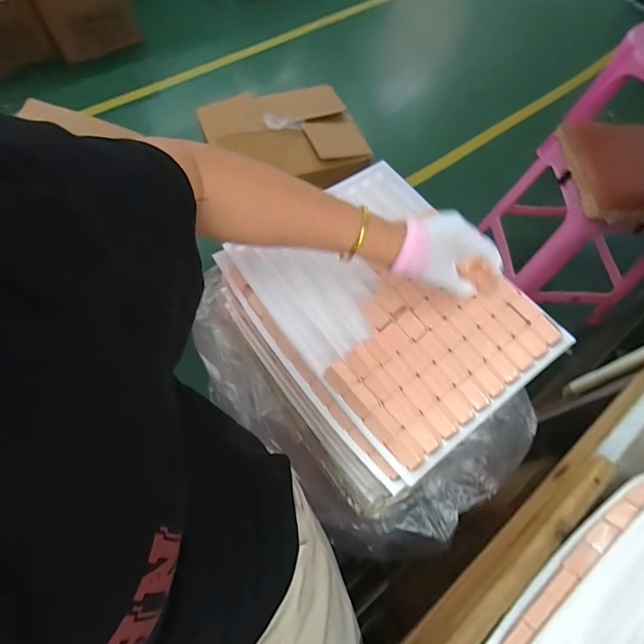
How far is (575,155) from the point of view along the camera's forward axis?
3.108 feet

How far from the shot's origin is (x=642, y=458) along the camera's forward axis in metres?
0.447

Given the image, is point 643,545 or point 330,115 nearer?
point 643,545

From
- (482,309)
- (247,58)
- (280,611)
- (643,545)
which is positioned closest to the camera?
(643,545)

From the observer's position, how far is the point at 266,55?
197.9 centimetres

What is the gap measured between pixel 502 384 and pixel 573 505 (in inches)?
5.99

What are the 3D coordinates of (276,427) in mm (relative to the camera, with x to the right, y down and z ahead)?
(-72, 164, 630)

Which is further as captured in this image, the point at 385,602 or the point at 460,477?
the point at 385,602

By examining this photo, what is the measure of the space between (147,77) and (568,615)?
8.306 feet

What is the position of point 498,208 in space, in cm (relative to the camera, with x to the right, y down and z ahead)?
(55.9, -35.9, 127.5)

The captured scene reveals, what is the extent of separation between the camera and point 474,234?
0.416 m

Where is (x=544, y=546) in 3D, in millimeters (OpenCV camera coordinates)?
(207, 209, 376)

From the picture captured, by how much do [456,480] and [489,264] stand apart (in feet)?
1.122

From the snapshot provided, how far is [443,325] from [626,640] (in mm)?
337

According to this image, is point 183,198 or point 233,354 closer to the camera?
point 183,198

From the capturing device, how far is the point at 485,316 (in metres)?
0.546

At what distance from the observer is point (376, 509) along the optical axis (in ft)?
1.928

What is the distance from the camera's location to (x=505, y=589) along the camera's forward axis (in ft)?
1.172

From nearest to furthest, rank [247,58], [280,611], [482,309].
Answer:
1. [280,611]
2. [482,309]
3. [247,58]

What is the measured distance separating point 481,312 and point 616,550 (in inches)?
11.49

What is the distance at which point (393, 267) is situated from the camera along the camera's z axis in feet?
1.377

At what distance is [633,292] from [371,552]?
116.5 centimetres

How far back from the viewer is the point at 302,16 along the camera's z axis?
2385mm
